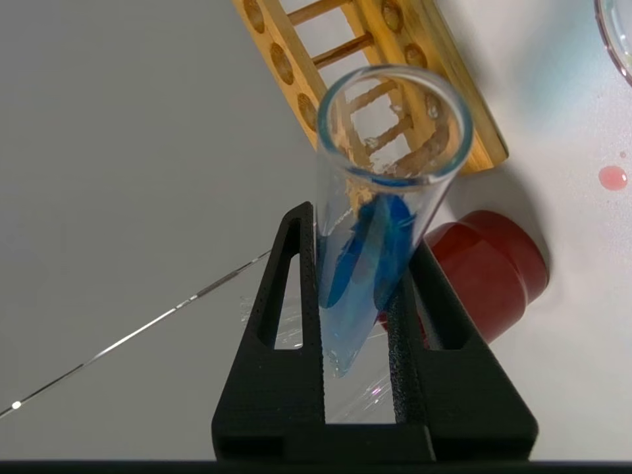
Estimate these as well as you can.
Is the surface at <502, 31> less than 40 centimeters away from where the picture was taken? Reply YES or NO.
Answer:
YES
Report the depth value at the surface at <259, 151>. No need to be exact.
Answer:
Roughly 43 centimeters from the viewpoint.
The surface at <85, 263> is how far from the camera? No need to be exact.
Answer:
Roughly 39 centimeters.
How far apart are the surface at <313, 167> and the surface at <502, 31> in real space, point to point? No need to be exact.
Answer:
I get 26 centimeters.
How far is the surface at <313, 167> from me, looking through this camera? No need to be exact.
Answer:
The surface at <313, 167> sits about 45 centimeters away.
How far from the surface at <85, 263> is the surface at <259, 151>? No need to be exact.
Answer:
It's about 20 centimeters.
